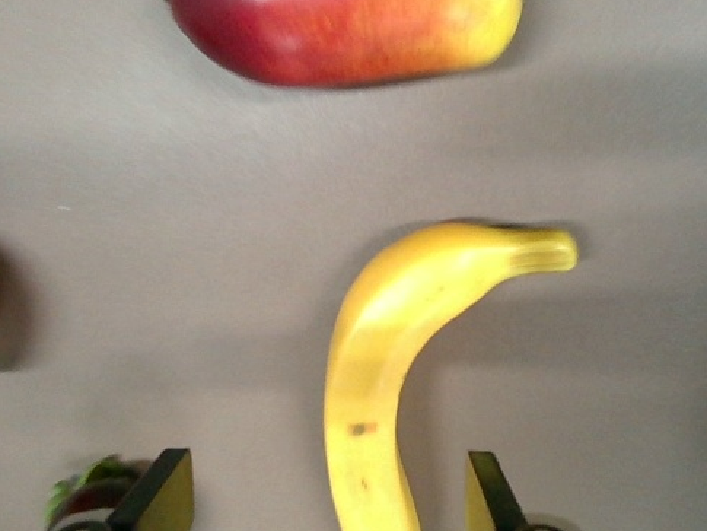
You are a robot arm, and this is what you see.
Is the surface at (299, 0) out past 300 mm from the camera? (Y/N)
N
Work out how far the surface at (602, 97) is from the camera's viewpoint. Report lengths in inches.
8 in
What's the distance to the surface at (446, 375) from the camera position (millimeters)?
259 mm
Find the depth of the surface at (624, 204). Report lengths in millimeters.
225 mm
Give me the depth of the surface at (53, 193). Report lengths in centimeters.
27 cm
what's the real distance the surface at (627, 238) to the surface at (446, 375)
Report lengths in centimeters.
10 cm
